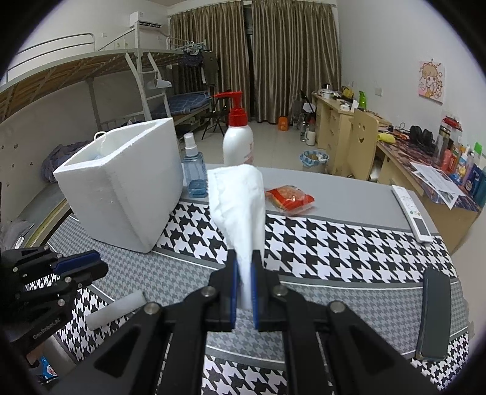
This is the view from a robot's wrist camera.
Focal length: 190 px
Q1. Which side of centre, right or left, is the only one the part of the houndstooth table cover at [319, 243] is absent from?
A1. Left

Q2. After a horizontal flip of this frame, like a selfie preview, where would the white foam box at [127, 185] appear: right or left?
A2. Right

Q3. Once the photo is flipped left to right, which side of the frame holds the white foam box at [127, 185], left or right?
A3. Right

